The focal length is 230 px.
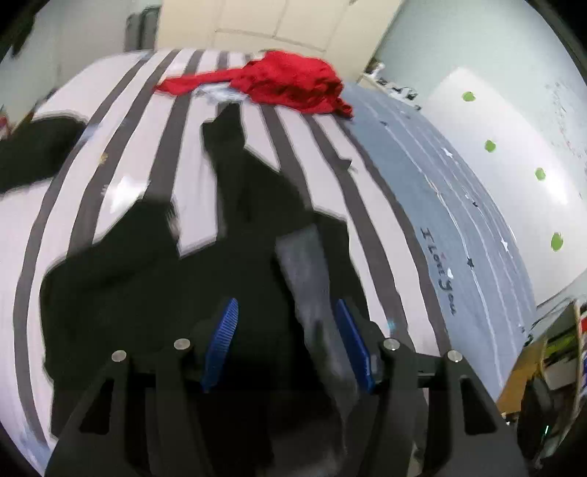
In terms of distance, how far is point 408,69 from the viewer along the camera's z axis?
1.283m

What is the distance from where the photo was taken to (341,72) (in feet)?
4.426

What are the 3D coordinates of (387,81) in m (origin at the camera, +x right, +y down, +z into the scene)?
(0.905, -1.427, 1.525)

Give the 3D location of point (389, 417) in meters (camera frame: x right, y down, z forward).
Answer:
(0.027, 0.048, 0.041)

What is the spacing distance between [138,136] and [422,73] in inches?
76.49

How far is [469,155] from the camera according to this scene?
0.937 meters

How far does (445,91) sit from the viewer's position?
0.988 meters

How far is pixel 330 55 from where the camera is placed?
1214 mm

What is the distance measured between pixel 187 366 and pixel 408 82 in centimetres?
209.0

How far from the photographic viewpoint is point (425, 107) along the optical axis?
1155 mm

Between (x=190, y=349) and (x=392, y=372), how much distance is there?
0.070 m

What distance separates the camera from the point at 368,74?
4.472 feet

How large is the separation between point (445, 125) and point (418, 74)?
0.610 m

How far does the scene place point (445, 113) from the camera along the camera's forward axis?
102.2 centimetres
